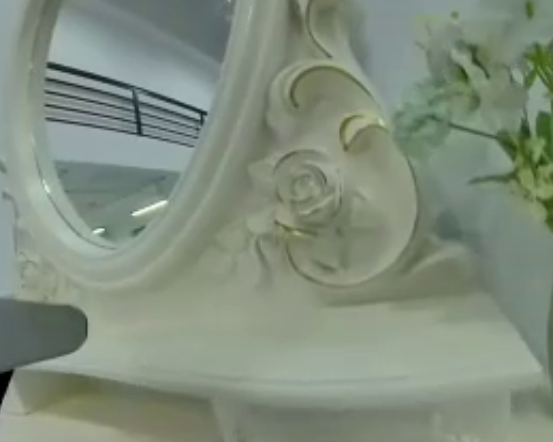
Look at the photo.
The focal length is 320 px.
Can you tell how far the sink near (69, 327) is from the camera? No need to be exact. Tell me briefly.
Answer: I'd need a view that shows the sink, and this one doesn't.
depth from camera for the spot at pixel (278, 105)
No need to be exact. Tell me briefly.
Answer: Roughly 27 centimetres from the viewpoint.
